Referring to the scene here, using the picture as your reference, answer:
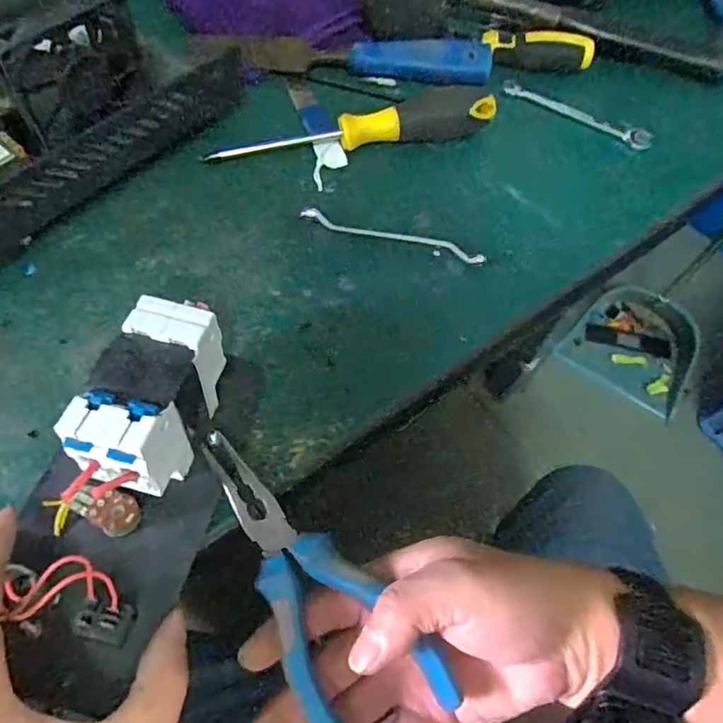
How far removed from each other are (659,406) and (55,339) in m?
1.26

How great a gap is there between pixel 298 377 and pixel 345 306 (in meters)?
0.06

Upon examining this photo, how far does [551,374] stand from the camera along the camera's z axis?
1.23 meters

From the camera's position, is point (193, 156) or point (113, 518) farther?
point (193, 156)

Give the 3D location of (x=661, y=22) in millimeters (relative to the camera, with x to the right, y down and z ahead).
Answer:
(268, -303, 481)

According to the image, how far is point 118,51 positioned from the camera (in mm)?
340

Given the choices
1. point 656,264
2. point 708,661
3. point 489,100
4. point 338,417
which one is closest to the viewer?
point 708,661

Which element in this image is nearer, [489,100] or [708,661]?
[708,661]

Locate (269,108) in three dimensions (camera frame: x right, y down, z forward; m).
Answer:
(-0.068, -0.187, 0.398)

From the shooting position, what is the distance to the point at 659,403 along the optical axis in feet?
4.00

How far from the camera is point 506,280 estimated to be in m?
0.34

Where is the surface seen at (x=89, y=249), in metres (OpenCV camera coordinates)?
(-0.167, -0.069, 0.331)

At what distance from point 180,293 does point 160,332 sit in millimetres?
87

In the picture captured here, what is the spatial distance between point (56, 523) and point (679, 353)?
1341mm

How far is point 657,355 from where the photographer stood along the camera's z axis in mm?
1286

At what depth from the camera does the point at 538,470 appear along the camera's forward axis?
42.15 inches

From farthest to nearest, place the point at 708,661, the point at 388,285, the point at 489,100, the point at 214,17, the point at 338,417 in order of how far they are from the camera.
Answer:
1. the point at 214,17
2. the point at 489,100
3. the point at 388,285
4. the point at 338,417
5. the point at 708,661

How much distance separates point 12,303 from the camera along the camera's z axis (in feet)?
1.03

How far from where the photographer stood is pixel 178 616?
0.735 feet

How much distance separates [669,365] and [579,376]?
216 mm

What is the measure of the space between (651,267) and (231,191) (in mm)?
1156

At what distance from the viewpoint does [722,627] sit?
234 millimetres

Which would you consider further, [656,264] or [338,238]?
[656,264]
